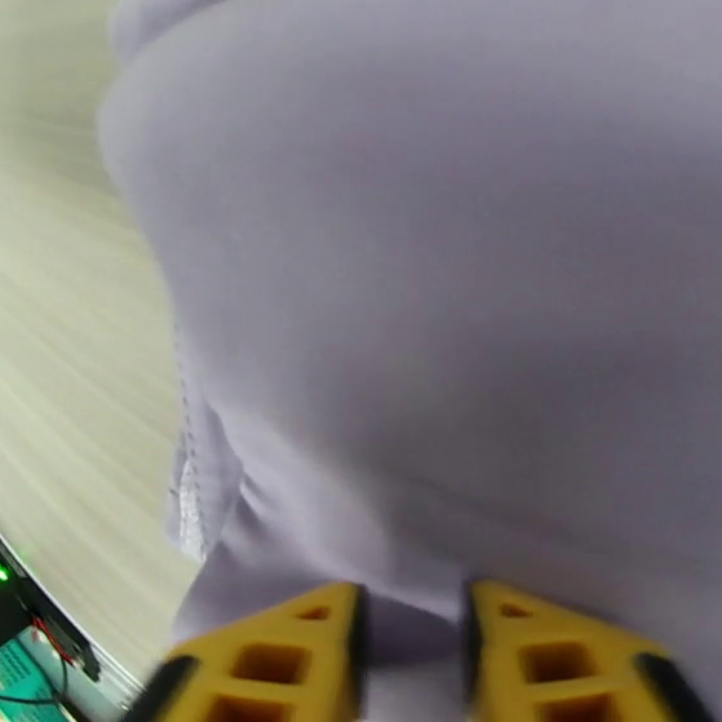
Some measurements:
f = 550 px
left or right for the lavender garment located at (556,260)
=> Right
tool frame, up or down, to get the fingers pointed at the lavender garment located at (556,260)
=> Up
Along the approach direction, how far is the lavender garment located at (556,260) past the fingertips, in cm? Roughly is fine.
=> 1 cm
